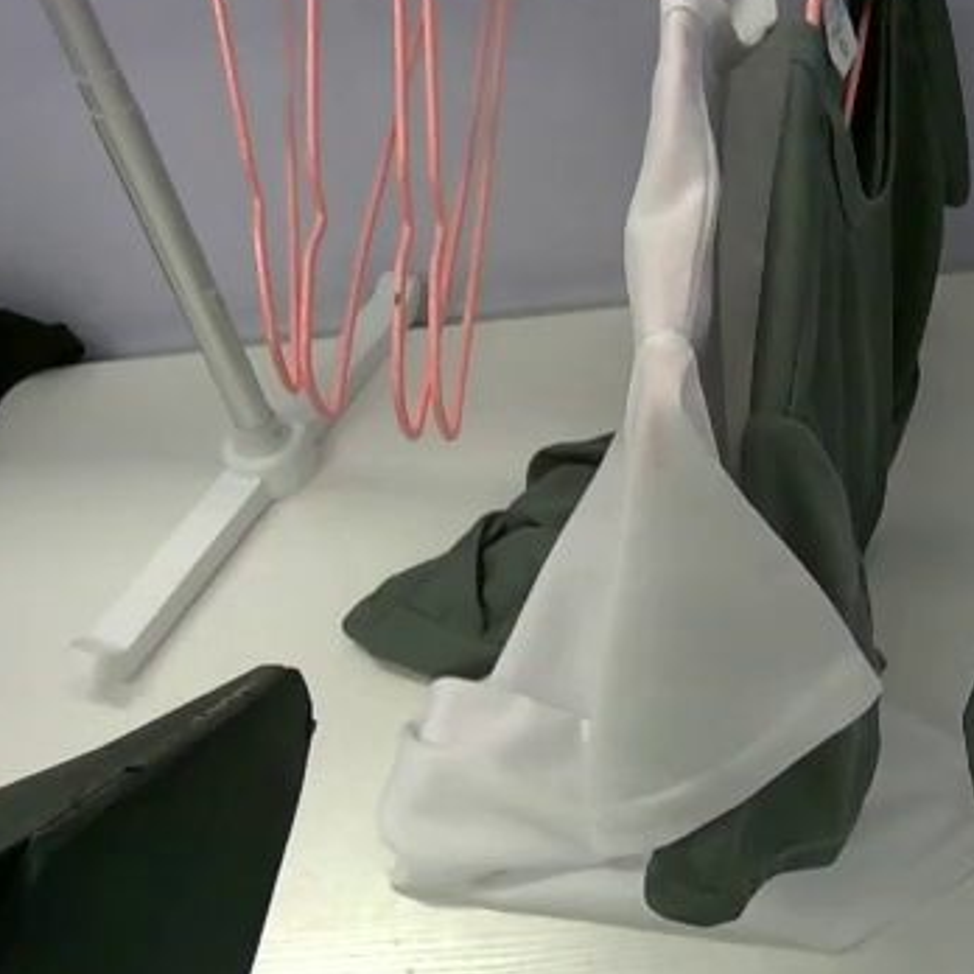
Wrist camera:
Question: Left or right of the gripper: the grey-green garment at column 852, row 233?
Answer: right

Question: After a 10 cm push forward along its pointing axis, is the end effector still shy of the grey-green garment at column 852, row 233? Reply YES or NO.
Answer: YES

